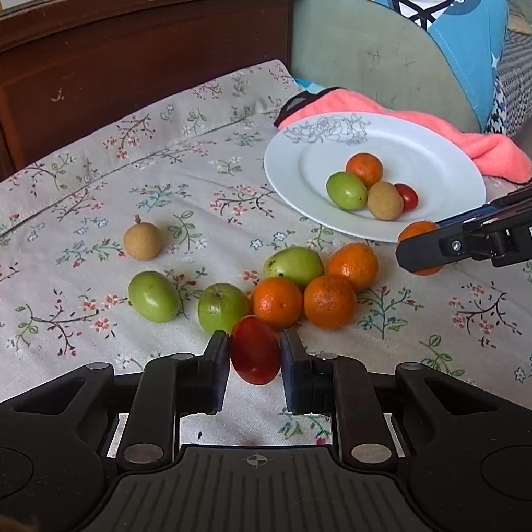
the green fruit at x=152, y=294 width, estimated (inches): 1.3
